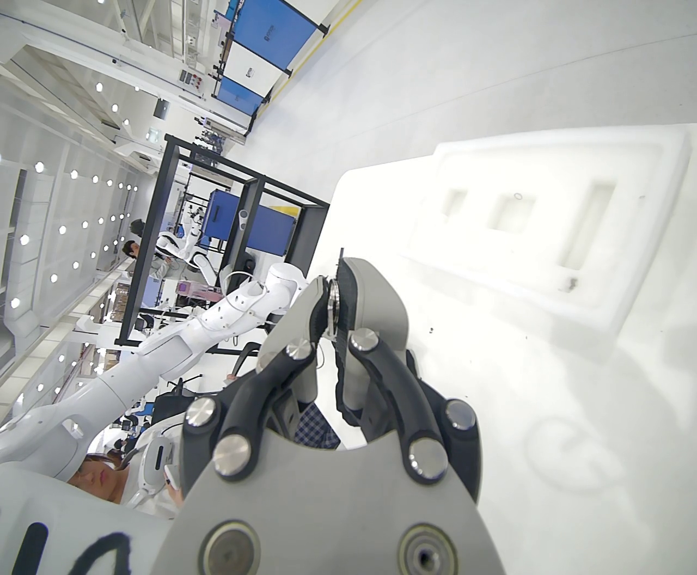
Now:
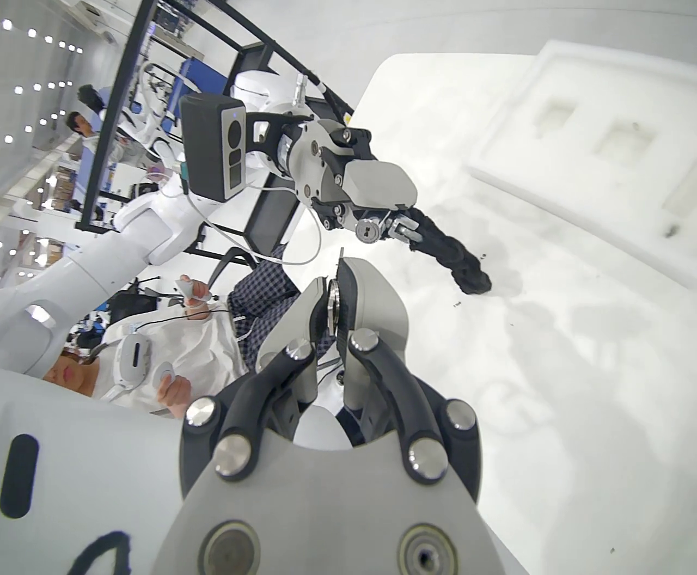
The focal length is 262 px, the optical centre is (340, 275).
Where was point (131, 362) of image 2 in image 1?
[154, 465]
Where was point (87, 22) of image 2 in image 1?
[141, 166]
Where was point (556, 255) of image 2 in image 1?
[489, 322]
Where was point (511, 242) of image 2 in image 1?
[451, 315]
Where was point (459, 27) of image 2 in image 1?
[422, 122]
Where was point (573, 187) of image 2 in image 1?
[482, 259]
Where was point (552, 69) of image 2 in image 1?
[449, 166]
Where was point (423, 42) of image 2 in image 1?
[396, 140]
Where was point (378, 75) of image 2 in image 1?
[340, 188]
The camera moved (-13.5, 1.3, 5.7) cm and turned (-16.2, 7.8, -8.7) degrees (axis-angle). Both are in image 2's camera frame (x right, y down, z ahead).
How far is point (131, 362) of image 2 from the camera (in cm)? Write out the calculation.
Match in image 1: (154, 465)
Lens distortion: too large to triangulate
Depth: about 70.9 cm
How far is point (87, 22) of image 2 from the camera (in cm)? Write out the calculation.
Match in image 1: (141, 166)
Lens distortion: too large to triangulate
Depth: about 363.7 cm
